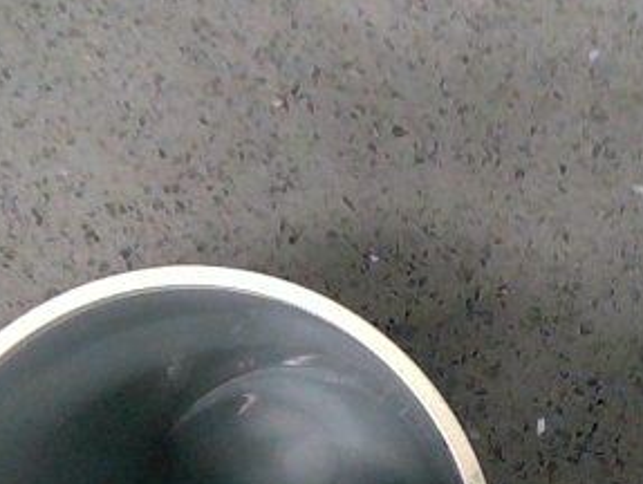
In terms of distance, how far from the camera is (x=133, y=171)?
0.224 m

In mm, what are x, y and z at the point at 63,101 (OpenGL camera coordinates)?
(-64, 34, -230)

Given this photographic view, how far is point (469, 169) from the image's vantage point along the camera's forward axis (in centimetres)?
21.5

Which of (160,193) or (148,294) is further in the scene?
(160,193)

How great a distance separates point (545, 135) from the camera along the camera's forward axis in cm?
21.5

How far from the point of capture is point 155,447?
7.99 inches

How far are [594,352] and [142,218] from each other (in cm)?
11.2

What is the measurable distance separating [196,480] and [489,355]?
0.242 feet

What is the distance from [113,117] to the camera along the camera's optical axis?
0.747 ft

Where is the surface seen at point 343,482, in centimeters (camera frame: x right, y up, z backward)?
(0.5, -5.5, -20.1)

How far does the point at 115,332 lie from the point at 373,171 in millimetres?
98

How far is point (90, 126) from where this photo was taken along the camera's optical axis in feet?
0.748

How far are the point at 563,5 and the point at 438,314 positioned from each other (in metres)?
0.083

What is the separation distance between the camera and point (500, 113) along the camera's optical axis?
0.217 meters

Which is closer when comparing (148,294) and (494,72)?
(148,294)

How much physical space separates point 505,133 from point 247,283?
117mm

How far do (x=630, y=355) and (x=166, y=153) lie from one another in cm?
12.1

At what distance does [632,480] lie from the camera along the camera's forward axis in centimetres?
19.5

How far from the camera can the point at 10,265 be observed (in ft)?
0.728

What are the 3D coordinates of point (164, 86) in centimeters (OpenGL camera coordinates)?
(-3.8, 3.8, -22.8)
